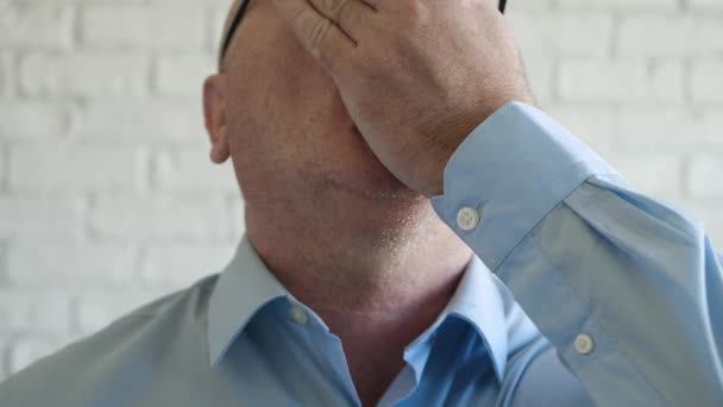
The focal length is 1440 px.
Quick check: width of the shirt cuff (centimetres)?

6.4 centimeters

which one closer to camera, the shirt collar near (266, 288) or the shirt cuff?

The shirt cuff

